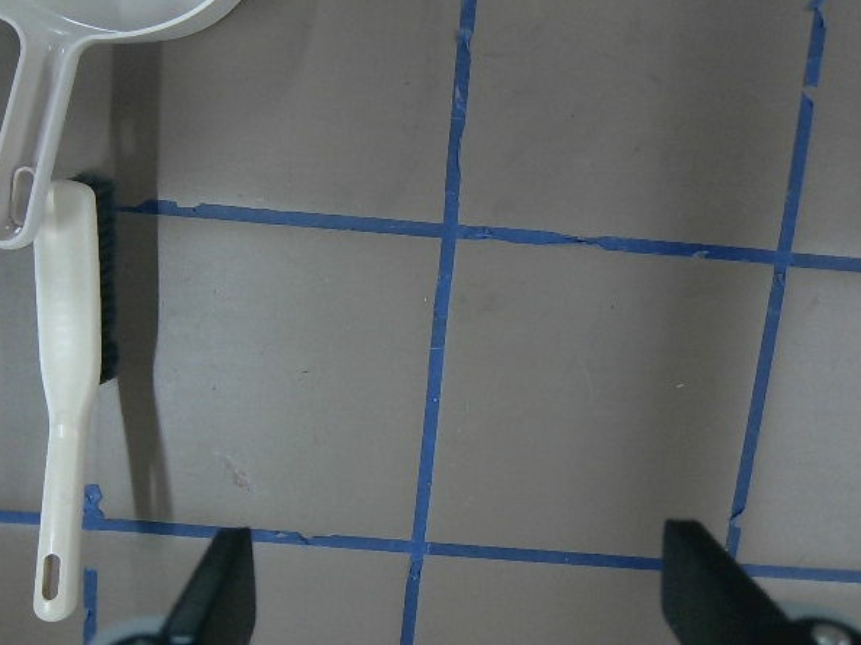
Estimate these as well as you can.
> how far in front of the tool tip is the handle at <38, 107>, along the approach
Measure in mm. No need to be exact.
About 245 millimeters, forward only.
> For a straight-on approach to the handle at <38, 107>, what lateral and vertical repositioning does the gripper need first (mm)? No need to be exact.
About 224 millimeters to the left and 141 millimeters up.
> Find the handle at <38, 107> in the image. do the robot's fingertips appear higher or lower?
In the image, the robot's fingertips appear lower than the handle at <38, 107>.
